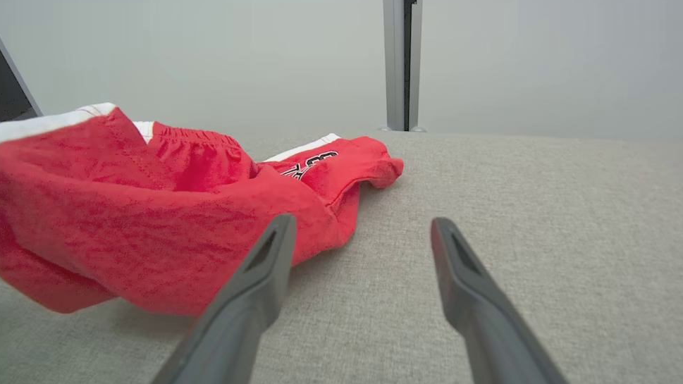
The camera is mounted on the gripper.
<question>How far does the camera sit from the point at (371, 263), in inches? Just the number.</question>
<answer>8.8</answer>
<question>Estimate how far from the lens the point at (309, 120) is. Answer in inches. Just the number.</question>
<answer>29.8</answer>
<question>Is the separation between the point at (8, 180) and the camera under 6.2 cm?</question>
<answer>no</answer>
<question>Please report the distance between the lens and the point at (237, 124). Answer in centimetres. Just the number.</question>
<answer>81.4</answer>
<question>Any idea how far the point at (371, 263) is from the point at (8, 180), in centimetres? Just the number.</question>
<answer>17.9</answer>
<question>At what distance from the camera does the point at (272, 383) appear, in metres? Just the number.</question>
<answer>0.167</answer>
